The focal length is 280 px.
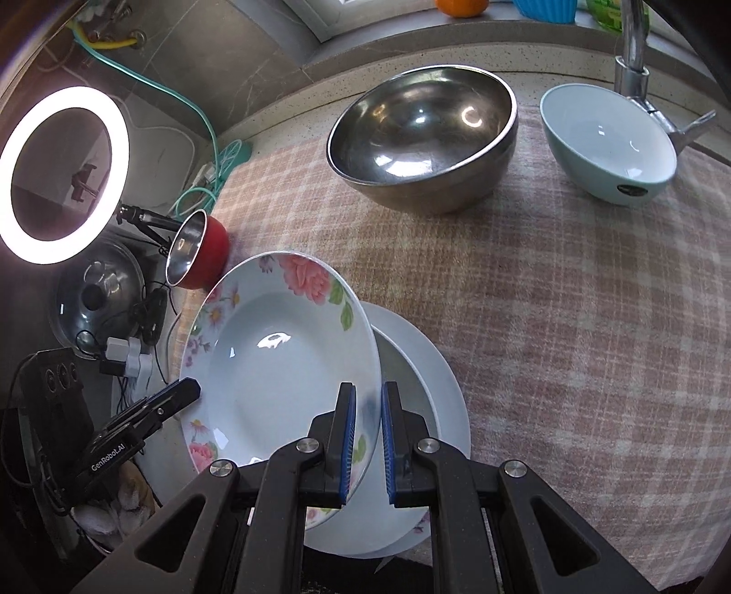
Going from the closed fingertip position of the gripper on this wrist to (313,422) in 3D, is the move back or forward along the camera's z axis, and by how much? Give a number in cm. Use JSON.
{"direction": "back", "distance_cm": 3.1}

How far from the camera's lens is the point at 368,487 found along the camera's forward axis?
0.176 meters

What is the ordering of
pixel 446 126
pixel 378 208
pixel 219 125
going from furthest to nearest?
pixel 219 125 → pixel 378 208 → pixel 446 126

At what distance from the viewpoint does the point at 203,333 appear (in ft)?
0.659

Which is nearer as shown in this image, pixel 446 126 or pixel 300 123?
pixel 446 126

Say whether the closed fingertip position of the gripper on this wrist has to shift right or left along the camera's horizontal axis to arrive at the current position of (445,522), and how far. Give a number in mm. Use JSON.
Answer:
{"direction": "right", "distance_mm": 16}

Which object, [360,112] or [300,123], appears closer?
[360,112]

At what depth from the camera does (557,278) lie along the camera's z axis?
0.161m

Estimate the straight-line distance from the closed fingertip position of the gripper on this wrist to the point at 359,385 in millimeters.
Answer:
10

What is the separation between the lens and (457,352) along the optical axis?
185 mm

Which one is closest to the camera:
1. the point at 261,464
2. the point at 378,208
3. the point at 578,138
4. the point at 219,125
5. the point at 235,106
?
the point at 261,464

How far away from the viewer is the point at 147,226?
1.281 ft

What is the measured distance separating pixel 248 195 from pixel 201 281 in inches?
5.76

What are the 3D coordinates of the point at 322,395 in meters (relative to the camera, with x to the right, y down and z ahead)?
(-0.027, 0.047, 0.164)

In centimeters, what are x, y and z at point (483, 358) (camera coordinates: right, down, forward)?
(7.8, 2.8, 17.6)

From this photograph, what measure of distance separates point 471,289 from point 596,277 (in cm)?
9.6

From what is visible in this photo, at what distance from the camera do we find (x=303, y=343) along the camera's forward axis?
0.589 ft

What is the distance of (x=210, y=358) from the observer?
20.4cm

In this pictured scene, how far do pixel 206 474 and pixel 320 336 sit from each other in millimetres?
114

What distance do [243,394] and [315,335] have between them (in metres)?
0.081

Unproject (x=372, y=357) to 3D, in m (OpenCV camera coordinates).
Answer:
(0.002, 0.018, 0.128)

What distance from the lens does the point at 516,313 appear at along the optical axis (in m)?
0.172

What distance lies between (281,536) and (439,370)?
130 millimetres

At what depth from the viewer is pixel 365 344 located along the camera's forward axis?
135 millimetres

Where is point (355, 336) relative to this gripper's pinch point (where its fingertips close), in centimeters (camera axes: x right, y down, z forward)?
(-0.7, -2.7, 1.3)

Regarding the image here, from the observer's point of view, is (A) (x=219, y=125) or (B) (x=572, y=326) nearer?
(B) (x=572, y=326)

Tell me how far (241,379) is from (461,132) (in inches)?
10.19
